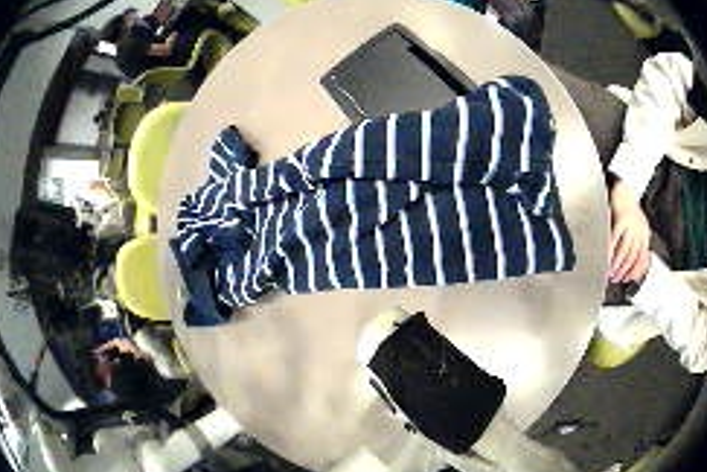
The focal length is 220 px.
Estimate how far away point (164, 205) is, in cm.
49.3
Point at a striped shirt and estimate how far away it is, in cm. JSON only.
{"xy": [440, 196], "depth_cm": 19.1}
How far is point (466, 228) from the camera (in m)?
0.178
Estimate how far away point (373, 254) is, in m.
0.223
